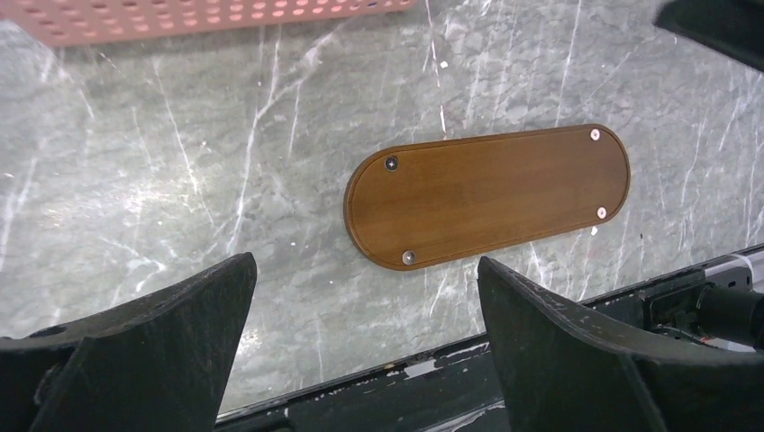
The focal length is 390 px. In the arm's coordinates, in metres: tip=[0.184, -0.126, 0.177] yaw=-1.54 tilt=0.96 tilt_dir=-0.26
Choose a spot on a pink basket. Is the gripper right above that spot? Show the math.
Pink basket: at (68, 22)
Going straight down, the gripper lands at: (290, 243)
Gap right in the picture ≈ -0.135 m
Gap up in the picture ≈ 0.129 m
Picture right, in the arm's axes = (cos(yaw), sin(yaw)) = (cos(-1.54), sin(-1.54)) = (0.031, -1.000)
Picture up, in the arm's axes = (-sin(yaw), cos(yaw)) = (1.000, 0.031)
Move = gap right · picture right + gap up · picture up = -0.135 · (0.031, -1.000) + 0.129 · (1.000, 0.031) = (0.125, 0.139) m
New position = tip + move = (0.184, -0.126) + (0.125, 0.139) = (0.309, 0.013) m
Length of the move = √(0.125² + 0.139²) = 0.187 m
Lined up (within 0.02 m)? 0.187 ≥ 0.02, so no
